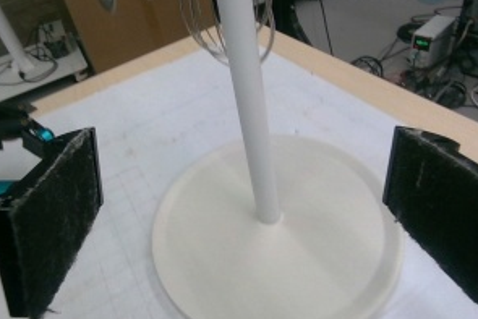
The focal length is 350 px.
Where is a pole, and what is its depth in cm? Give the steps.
Pixel: (243, 75)
Edge pixels: (231, 82), (261, 77)
Span in pixels = √((261 - 231)² + (82 - 77)²) = 30 px
True span ≈ 1.9 cm
Depth = focal length · true span / span in pixels = 350 · 1.9 / 30 = 22.2 cm
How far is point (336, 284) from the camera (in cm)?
24.2
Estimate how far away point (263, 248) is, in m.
0.278
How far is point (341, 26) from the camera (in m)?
1.981
